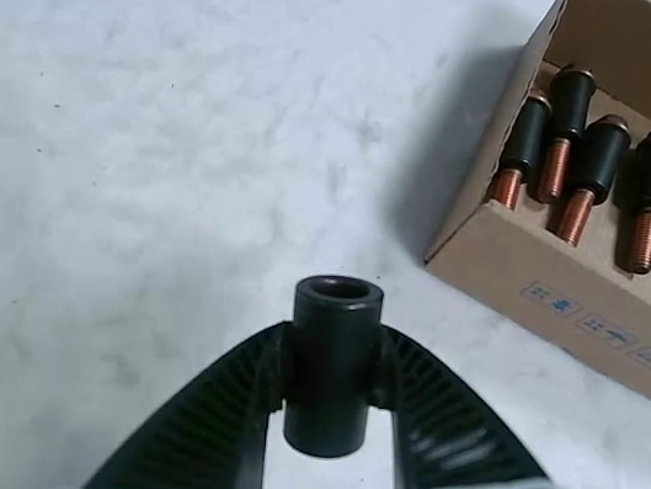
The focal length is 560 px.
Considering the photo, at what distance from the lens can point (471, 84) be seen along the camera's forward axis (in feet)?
0.888

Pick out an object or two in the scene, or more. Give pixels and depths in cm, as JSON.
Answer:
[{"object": "black sleeve", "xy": [332, 376], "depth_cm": 12.0}]

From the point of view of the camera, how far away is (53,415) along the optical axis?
0.180 metres

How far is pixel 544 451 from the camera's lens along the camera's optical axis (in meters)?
0.198

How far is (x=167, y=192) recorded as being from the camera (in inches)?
8.68

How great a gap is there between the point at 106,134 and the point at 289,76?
83 mm

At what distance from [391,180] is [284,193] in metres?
0.047

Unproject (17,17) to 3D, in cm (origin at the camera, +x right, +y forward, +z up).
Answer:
(-13.2, 24.7, 9.8)

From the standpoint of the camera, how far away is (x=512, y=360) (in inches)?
8.28

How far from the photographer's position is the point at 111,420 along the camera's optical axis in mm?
182

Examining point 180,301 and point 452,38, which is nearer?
point 180,301

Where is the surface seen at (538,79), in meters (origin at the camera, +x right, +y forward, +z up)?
(0.101, 0.264, 0.078)

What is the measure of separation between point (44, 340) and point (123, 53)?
5.02 inches

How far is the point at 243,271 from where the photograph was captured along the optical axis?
21.1cm

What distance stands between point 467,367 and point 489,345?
0.013 metres

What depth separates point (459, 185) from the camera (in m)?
0.242

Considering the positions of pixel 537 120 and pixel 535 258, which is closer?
pixel 535 258
